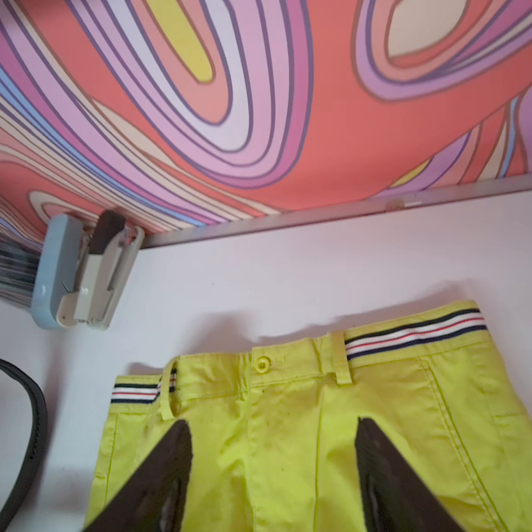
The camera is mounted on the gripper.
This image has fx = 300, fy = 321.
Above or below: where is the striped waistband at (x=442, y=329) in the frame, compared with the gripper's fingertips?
Above.
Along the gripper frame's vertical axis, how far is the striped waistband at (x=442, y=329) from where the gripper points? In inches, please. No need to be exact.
4 inches down.
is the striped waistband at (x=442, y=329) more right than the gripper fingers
Yes
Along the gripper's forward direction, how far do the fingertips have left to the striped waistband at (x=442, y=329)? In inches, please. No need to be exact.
Approx. 7 inches.
